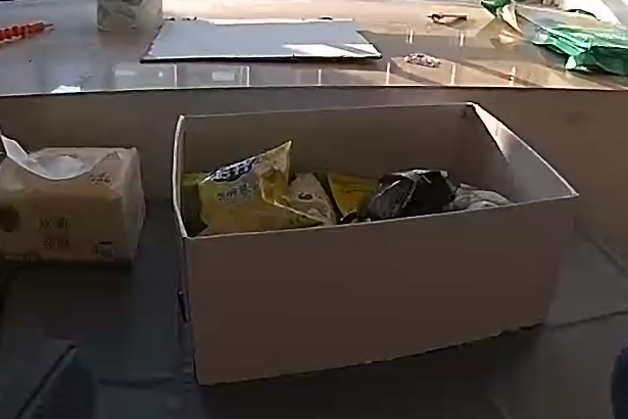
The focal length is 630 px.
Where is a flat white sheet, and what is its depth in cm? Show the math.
Location: (263, 39)
Edge pixels: (152, 42), (368, 41)
Size in pixels = sqrt((368 - 152)^2 + (42 - 41)^2) = 216 px
True size: about 27.5 cm
Depth = focal length * true size / size in pixels = 630 * 27.5 / 216 = 80.2 cm
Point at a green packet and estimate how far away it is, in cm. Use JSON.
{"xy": [606, 44], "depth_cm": 79.7}
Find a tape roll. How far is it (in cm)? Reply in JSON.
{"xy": [131, 8], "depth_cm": 80.4}
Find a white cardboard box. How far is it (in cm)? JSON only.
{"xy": [371, 284], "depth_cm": 40.5}
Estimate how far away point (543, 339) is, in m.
0.476
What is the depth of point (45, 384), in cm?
9.0
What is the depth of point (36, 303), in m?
0.457
